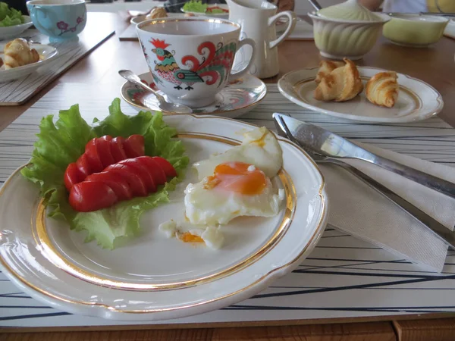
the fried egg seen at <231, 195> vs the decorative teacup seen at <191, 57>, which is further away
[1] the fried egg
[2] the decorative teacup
[2]

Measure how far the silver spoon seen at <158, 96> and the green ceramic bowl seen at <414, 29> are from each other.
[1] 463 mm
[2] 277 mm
[1]

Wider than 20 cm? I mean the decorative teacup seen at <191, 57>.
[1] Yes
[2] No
[2]

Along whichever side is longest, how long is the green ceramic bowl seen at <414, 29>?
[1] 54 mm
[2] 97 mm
[2]

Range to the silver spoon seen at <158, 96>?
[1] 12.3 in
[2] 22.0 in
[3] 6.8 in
[2]

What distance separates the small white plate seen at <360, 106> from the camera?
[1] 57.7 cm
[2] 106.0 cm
[1]

